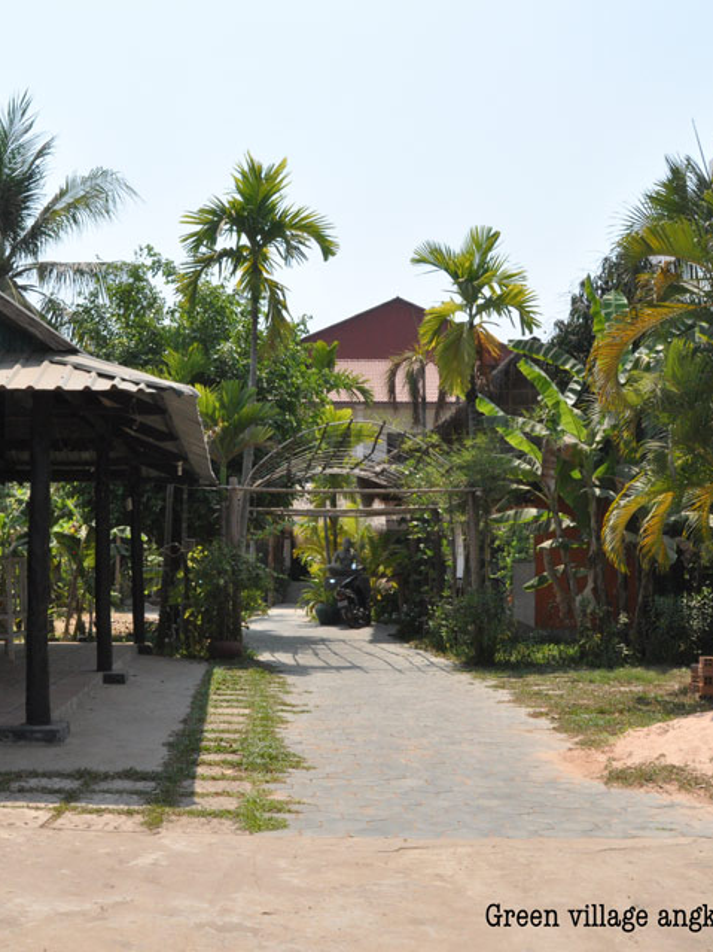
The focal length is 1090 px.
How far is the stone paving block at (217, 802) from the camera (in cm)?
664.5
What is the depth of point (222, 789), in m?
7.059
